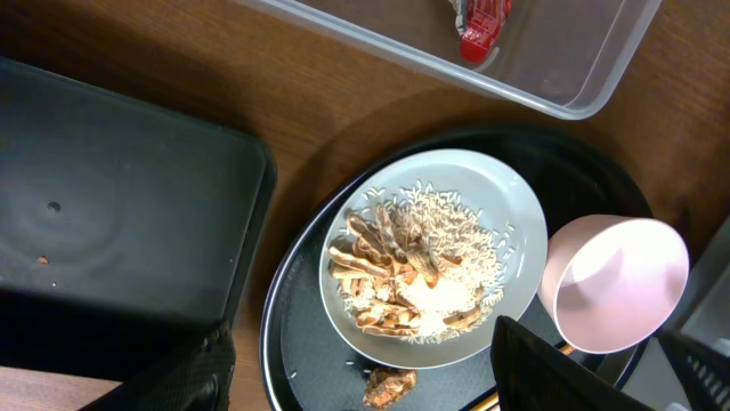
Along the approach direction, how far is the pinkish bowl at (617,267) past the fingertips? 210 mm.
Does the white plate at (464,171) lie on the left-hand or right-hand side of the gripper? Right.
My fingers vs the pinkish bowl: how far apart, left to right? 233 mm to the right.
How far back from the lens is the white plate? 283 mm.
